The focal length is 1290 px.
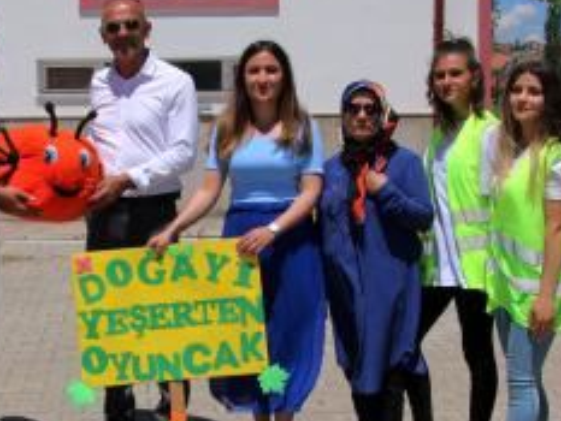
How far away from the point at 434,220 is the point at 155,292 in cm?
132

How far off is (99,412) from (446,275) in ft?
8.29

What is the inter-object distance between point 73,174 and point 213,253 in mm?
728

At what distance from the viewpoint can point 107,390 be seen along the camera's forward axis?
6.57m

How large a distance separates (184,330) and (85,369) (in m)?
0.50

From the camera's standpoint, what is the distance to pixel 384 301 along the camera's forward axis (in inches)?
224

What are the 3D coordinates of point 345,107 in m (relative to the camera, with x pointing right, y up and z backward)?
(0.28, 0.45, -5.72)

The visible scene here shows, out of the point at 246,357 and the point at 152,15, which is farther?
the point at 152,15

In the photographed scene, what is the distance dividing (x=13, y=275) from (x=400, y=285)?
326 inches

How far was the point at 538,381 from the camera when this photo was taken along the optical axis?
5475mm

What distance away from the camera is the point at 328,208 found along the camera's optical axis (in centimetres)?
577

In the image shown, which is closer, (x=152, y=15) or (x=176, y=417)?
(x=176, y=417)

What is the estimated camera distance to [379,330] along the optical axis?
5.69m

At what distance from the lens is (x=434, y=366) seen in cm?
882

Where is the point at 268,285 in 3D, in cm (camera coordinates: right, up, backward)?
(-6, -35, -595)

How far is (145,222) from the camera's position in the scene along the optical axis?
6.11 metres

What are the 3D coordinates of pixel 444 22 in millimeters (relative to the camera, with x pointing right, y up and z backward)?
(2142, 2461, -17296)

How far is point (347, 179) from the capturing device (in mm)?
5767

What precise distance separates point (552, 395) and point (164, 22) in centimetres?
1051

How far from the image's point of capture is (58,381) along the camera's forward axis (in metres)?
8.24

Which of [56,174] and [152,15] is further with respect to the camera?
[152,15]
